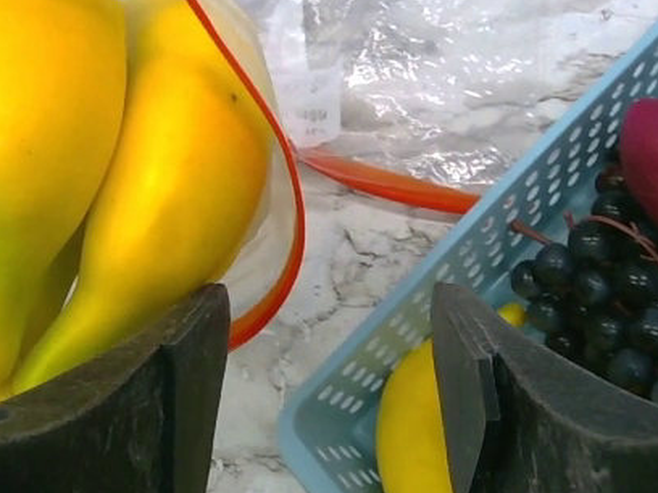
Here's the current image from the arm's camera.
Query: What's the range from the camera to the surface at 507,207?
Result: ~27.9 centimeters
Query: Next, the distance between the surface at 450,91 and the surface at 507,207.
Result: ~13.7 centimeters
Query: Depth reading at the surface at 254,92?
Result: ~13.9 centimeters
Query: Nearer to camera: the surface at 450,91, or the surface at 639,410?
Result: the surface at 639,410
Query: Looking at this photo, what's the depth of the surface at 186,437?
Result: ~11.4 centimeters
